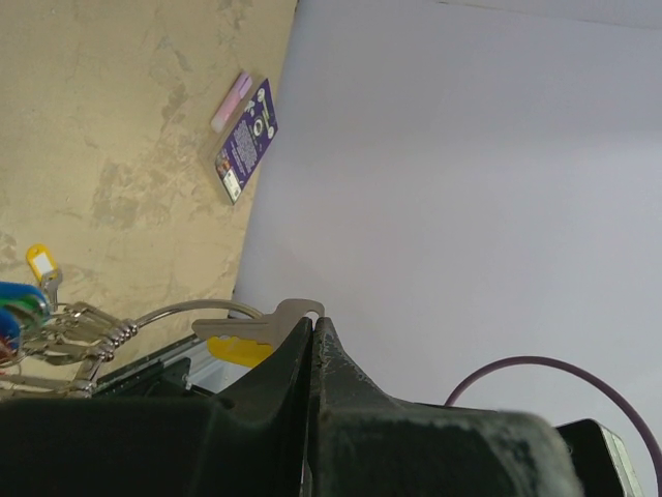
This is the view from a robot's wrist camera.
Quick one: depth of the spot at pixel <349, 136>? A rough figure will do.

83 centimetres

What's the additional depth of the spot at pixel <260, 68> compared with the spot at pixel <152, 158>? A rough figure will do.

19 centimetres

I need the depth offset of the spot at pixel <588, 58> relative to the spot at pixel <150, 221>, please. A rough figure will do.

14 centimetres

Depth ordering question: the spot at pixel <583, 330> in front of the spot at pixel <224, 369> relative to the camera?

yes

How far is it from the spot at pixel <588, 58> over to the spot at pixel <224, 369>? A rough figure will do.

97 centimetres

